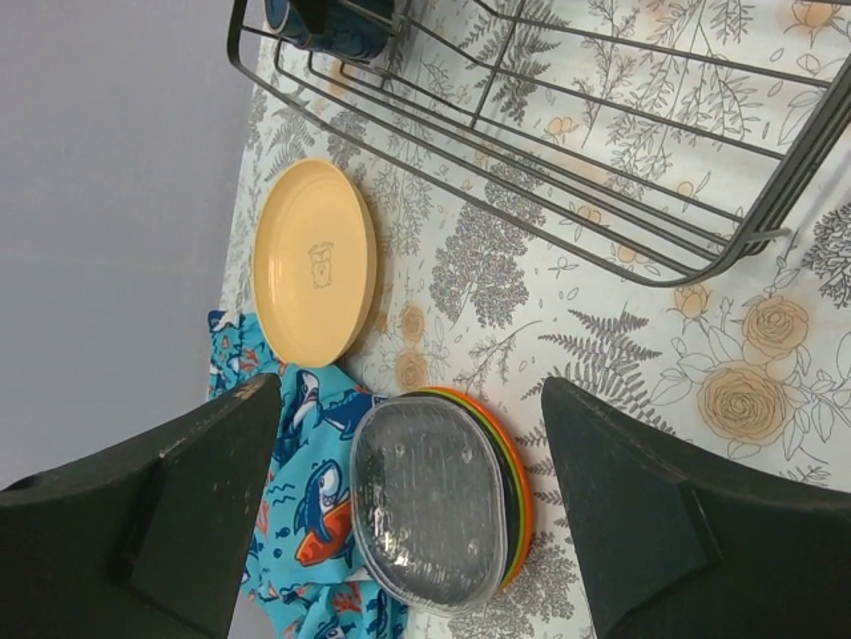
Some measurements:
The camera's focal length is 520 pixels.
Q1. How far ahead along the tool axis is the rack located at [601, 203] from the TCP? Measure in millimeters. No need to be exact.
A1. 134 millimetres.

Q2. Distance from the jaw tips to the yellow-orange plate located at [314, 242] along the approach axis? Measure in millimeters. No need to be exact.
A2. 308 millimetres.

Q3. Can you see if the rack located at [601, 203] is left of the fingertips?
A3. Nope.

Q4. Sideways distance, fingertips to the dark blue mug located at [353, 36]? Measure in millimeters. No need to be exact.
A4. 46 millimetres to the left.

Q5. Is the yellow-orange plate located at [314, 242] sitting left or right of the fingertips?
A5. Left.

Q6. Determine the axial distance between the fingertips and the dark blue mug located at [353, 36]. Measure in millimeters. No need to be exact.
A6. 323 millimetres.

